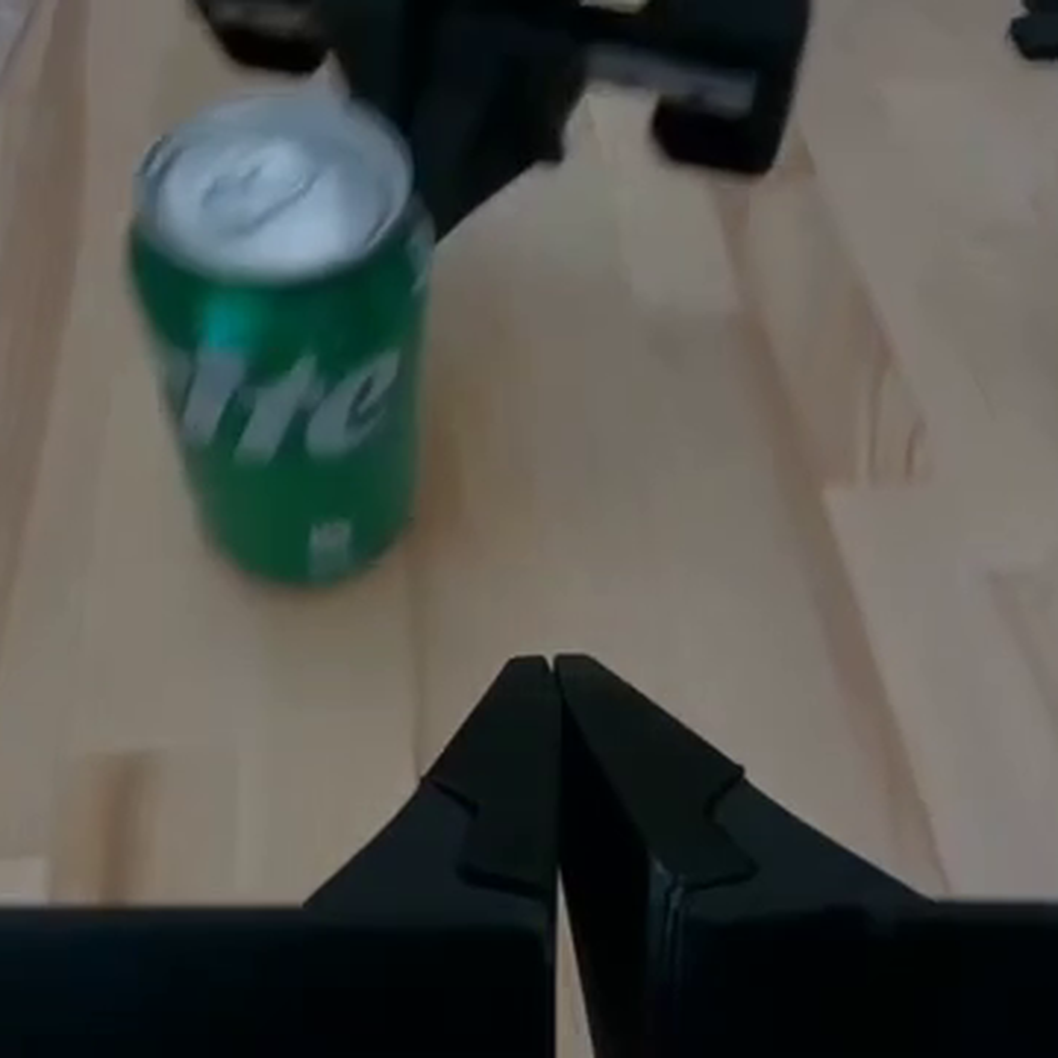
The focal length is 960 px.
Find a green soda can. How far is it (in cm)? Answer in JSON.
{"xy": [283, 224], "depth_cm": 20.1}
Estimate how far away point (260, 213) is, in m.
0.201
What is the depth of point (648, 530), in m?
0.301
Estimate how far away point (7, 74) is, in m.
0.395
